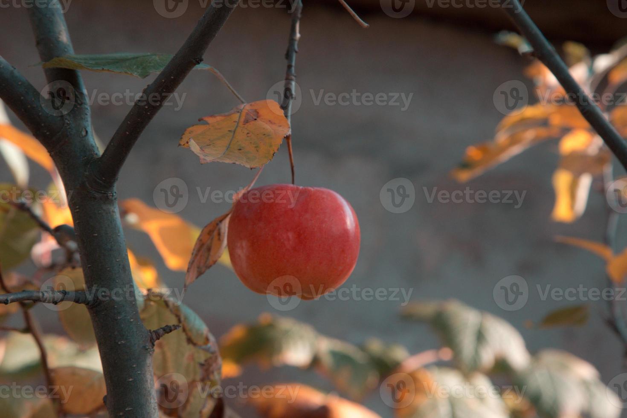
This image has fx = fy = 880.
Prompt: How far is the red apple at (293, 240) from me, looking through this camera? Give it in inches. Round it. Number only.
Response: 19

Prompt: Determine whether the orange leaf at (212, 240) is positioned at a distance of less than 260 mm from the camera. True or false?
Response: false

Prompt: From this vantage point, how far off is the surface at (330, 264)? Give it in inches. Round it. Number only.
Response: 19

